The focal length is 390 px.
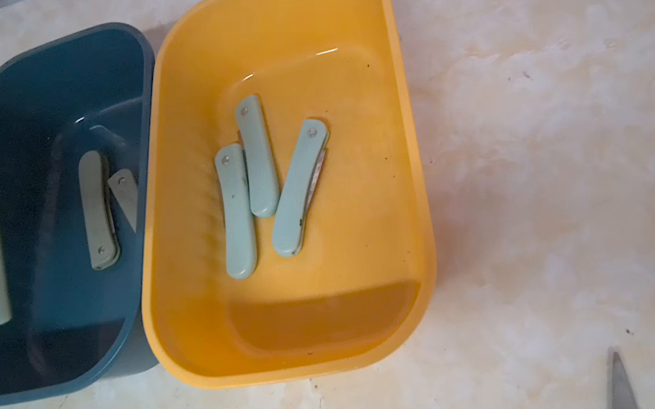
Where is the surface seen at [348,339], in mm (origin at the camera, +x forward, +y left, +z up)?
(244, -14, -82)

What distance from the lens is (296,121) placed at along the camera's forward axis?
317 mm

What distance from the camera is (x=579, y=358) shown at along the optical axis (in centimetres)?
20.6

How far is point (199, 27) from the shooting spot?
300mm

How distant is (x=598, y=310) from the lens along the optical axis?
0.212m

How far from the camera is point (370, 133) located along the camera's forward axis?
294 millimetres

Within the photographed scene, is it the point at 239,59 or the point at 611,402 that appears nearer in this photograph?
the point at 611,402

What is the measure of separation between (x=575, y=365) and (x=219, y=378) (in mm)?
196

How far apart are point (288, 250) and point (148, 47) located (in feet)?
0.551

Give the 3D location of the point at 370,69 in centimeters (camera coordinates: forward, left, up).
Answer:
(31.3, -3.5, 9.6)

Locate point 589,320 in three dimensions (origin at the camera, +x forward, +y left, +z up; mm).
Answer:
(212, -153, -63)

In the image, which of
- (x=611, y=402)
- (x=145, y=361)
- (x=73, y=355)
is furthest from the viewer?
(x=73, y=355)

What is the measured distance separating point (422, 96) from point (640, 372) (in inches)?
8.41

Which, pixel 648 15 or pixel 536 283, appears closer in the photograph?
pixel 536 283

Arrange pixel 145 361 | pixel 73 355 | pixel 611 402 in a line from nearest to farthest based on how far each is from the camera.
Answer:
pixel 611 402 < pixel 145 361 < pixel 73 355

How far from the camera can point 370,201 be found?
275 millimetres

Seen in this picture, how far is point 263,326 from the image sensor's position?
0.870 feet

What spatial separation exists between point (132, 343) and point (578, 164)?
0.291 m

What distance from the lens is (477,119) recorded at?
276mm

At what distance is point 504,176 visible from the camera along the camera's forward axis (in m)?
0.256

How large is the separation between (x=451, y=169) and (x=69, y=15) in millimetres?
440

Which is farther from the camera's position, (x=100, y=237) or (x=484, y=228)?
(x=100, y=237)

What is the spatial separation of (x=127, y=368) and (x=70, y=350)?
0.312 ft
